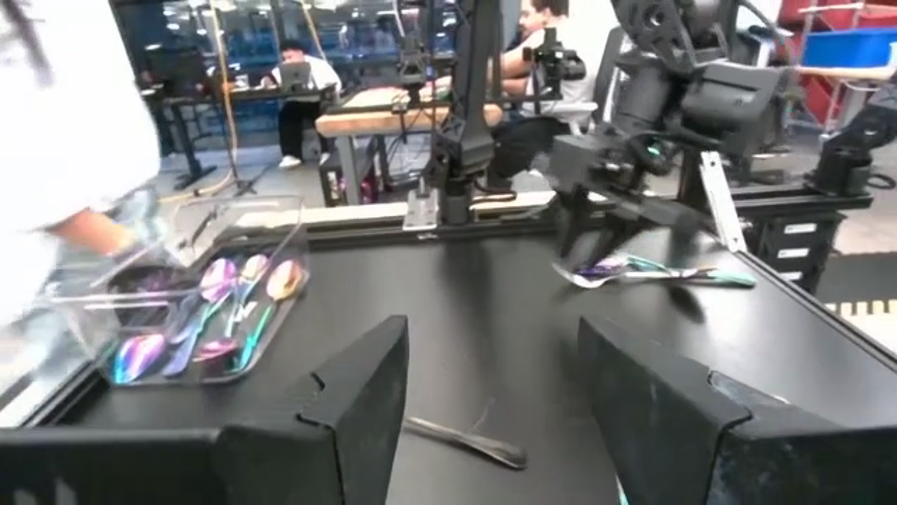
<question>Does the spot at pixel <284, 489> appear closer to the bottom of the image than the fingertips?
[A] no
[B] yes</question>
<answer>[B]</answer>
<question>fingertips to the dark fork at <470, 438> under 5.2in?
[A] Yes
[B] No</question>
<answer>[B]</answer>
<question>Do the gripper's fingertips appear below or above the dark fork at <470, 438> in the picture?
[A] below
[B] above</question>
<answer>[B]</answer>
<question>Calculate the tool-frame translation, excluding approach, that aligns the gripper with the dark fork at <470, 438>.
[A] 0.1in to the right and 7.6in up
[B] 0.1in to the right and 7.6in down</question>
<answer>[B]</answer>
